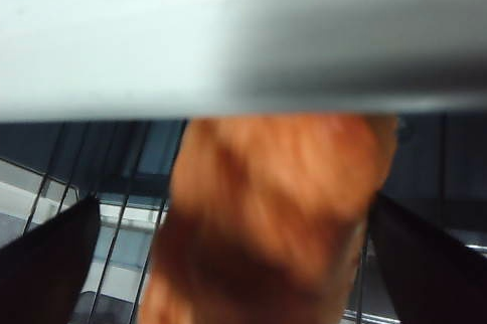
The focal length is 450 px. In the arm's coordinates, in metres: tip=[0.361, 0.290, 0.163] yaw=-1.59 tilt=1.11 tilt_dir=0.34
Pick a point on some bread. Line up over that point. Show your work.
Bread: at (271, 223)
Spot straight below the gripper: (237, 209)
Offset right in the image ≈ 0.020 m
Offset up in the image ≈ -0.014 m
Image right, in the arm's axes = (cos(yaw), sin(yaw)) = (cos(-1.59), sin(-1.59)) = (-0.019, -1.000)
Image up, in the arm's axes = (-sin(yaw), cos(yaw)) = (1.000, -0.019)
Move = offset right × image right + offset up × image up = 0.020 × (-0.019, -1.000) + (-0.014) × (1.000, -0.019) = (-0.014, -0.020) m
New position = tip + move = (0.361, 0.290) + (-0.014, -0.020) = (0.347, 0.270) m
Length of the move = √((-0.014)² + (-0.020)²) = 0.024 m
Already lined up (within 0.02 m)? 0.024 ≥ 0.02, so no
